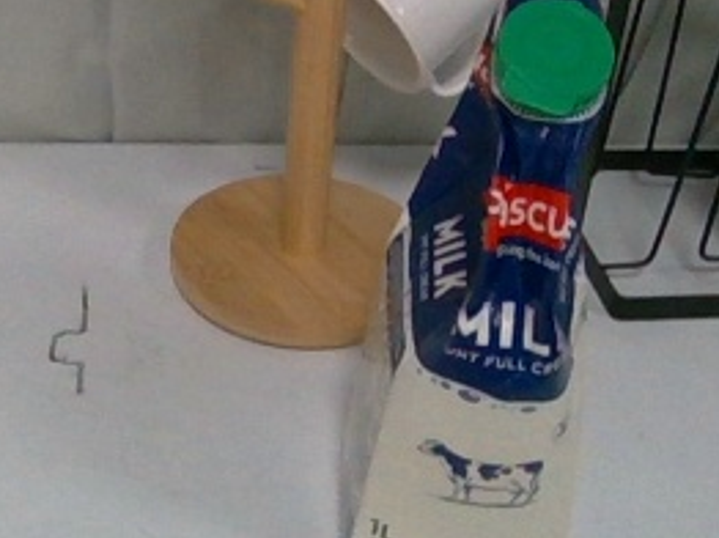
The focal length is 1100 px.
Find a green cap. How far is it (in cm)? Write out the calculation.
Location: (552, 45)
Endpoints: (495, 57), (613, 57)
Span in the image = 613 - 495 = 118 px
Physical span ≈ 2.9 cm
Depth = focal length · physical span / span in the image = 1100 · 2.9 / 118 = 27.0 cm
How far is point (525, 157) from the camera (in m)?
0.282
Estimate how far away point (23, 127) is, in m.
0.606
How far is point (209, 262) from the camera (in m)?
0.509
